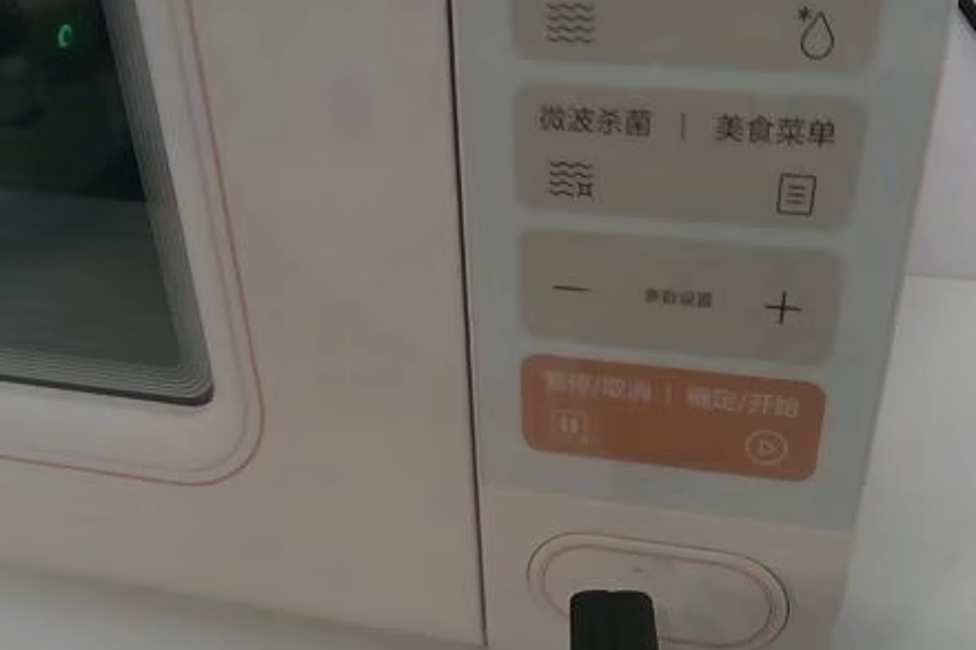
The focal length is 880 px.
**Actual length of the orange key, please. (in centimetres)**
5.9cm

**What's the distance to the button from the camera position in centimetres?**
18.8cm

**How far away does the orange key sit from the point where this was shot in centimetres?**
17.1cm

